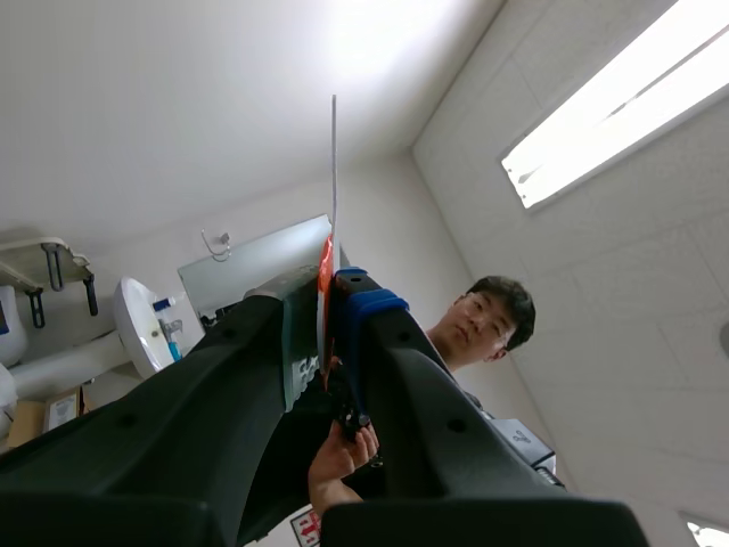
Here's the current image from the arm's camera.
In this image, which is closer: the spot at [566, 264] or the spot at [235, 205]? the spot at [566, 264]
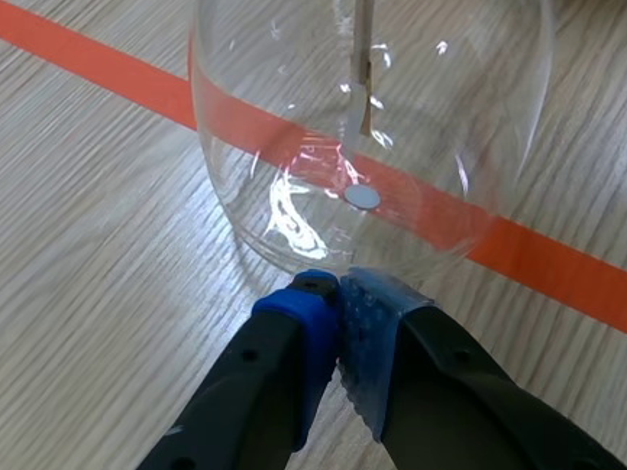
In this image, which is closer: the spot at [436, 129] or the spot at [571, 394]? the spot at [571, 394]
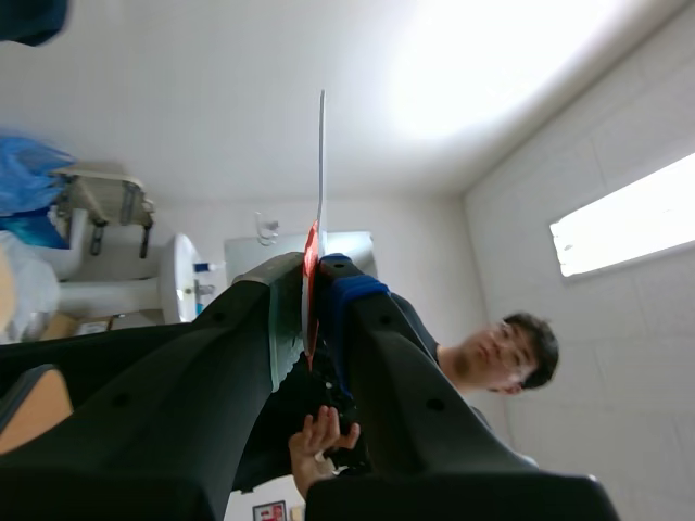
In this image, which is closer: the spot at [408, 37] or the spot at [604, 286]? the spot at [408, 37]
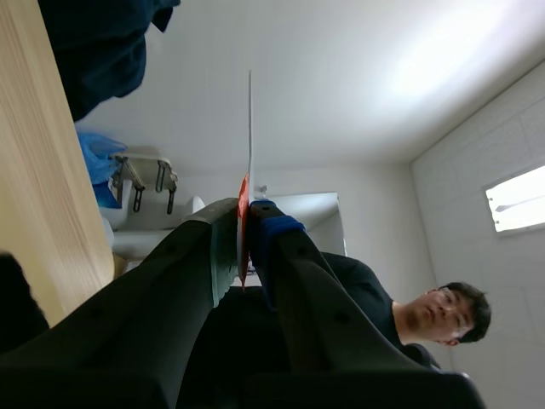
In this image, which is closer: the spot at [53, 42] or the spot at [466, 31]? the spot at [53, 42]
